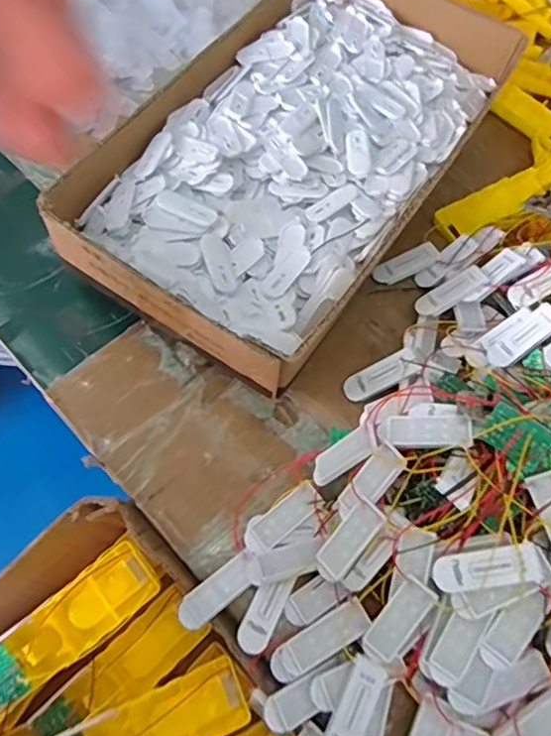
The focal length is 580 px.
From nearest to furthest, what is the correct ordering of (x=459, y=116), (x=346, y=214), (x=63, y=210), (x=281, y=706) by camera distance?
1. (x=281, y=706)
2. (x=63, y=210)
3. (x=346, y=214)
4. (x=459, y=116)

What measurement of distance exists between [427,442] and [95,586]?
247 millimetres

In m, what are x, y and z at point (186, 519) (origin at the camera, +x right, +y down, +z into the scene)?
(-0.060, 0.102, 0.400)

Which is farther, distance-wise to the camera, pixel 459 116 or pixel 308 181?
pixel 459 116

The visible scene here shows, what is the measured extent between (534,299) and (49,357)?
0.368m

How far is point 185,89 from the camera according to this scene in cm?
46.6

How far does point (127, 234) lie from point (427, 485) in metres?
0.274

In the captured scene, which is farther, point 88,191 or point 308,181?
point 308,181

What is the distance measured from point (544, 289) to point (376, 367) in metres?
0.140

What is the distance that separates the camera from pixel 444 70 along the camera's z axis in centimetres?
54.3

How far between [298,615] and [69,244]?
0.289m

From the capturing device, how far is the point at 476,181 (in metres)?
0.537

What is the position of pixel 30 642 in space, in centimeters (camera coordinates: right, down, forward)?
(-16.3, 18.2, 39.6)

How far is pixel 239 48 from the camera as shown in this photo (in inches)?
19.40

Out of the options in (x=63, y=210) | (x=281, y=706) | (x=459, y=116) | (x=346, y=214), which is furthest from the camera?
(x=459, y=116)

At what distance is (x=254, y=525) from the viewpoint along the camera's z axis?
0.387 m

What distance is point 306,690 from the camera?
13.84 inches

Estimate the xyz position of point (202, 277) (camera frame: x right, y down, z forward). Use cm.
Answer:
(-5.4, -6.8, 42.5)

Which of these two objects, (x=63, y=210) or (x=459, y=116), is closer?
(x=63, y=210)

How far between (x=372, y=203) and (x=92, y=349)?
0.252 metres

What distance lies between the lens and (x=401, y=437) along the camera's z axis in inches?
14.22

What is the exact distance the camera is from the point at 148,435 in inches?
16.52

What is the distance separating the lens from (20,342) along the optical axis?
445 millimetres
